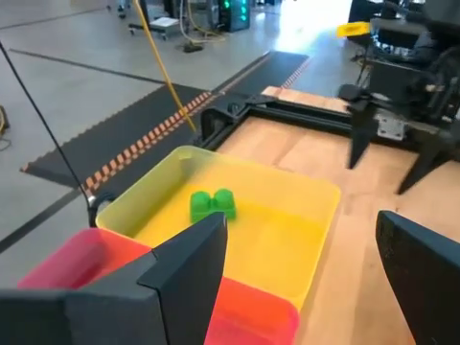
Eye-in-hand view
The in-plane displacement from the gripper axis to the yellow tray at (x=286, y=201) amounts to 0.8 centimeters to the right and 13.7 centimeters down.
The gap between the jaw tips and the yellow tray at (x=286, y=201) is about 35.0 centimeters.
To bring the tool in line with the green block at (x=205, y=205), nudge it left.
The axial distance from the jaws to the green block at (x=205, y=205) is 28.9 centimeters.
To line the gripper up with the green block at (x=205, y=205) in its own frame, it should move 10.3 centimeters to the left and 12.9 centimeters down.
